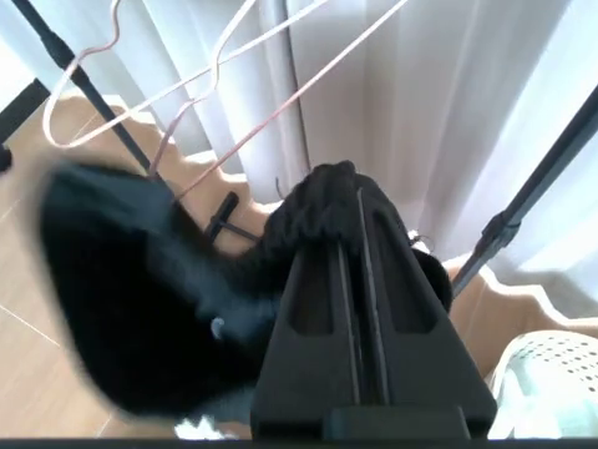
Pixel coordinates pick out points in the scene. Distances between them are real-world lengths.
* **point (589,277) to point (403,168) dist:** 542 millimeters
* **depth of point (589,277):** 966 millimeters
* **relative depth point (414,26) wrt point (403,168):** -349 millimeters
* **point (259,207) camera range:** 1469 millimeters
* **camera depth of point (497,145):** 728 millimeters
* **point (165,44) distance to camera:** 975 millimeters
